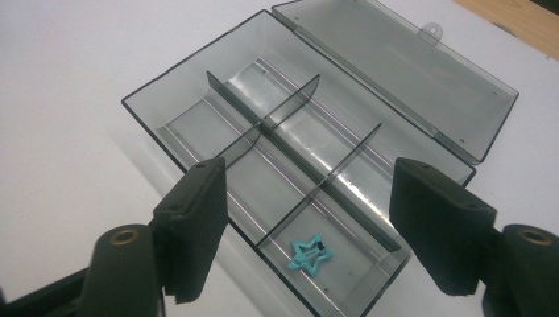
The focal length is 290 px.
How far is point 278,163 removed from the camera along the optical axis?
210mm

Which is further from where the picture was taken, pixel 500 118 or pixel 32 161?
pixel 500 118

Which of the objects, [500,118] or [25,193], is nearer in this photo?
[25,193]

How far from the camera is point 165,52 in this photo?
0.252 m

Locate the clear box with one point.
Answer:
(198, 85)

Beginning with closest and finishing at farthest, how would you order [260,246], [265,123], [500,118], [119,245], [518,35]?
[119,245], [260,246], [265,123], [500,118], [518,35]

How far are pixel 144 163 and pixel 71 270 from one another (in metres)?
0.079

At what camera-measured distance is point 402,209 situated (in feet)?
0.307

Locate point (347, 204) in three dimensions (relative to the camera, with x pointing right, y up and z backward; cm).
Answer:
(4.6, -3.1, -19.5)

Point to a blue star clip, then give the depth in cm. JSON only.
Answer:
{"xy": [310, 254], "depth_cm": 18.3}

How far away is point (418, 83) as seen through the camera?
24.4 cm

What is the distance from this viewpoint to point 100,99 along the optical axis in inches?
8.99

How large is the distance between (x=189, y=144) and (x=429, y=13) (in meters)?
0.263

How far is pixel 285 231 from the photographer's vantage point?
18.9 centimetres

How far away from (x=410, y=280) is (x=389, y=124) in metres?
0.112

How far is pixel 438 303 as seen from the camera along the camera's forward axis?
0.178 metres

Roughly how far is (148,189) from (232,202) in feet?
0.197

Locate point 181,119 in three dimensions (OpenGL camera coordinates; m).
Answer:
(-0.076, 0.030, -0.222)

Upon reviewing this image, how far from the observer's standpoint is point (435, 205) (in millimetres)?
77
